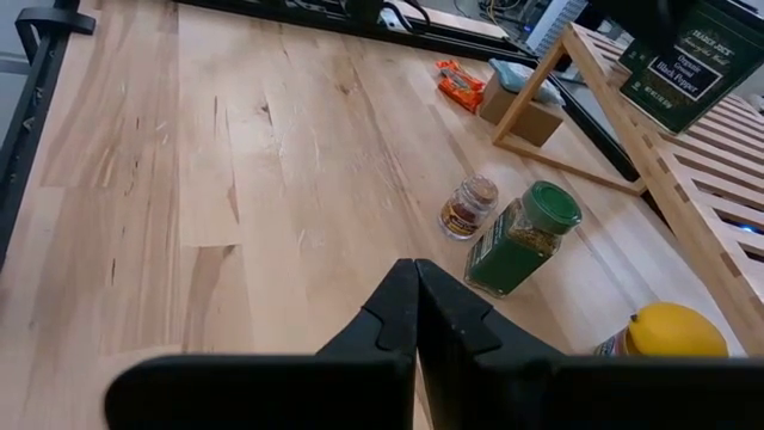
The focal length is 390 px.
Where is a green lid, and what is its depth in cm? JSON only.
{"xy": [553, 210], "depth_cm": 28.6}
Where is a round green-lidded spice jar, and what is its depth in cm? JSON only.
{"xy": [521, 240], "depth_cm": 30.2}
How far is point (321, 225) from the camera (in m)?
0.34
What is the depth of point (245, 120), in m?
0.40
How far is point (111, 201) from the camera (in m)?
0.29
